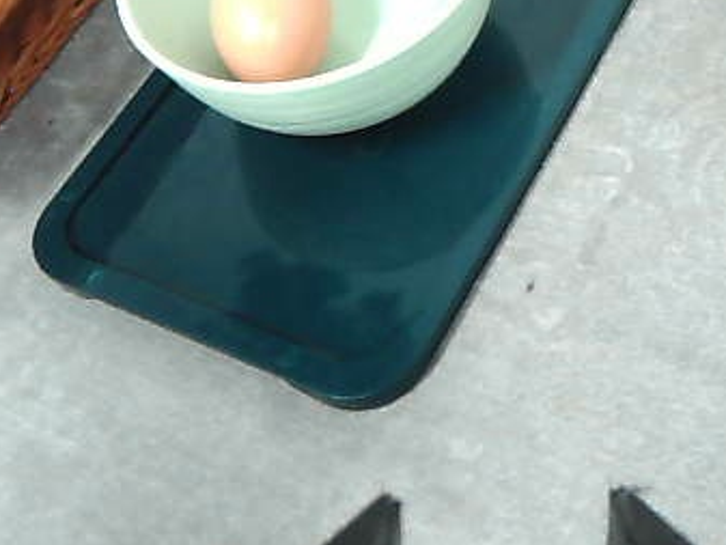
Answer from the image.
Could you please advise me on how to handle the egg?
Grip it gently and evenly, as its shell could crack under too much pressure.
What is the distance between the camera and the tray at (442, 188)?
34.3 centimetres
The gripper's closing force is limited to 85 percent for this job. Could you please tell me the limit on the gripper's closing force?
85 percent
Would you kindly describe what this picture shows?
A pale green bowl holding an egg sits on a dark teal tray on a grey surface, with two dark gripper tips at the bottom edge and something brown in the top left corner.
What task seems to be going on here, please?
Possibly picking or placing an egg
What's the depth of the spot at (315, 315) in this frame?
33.1 centimetres
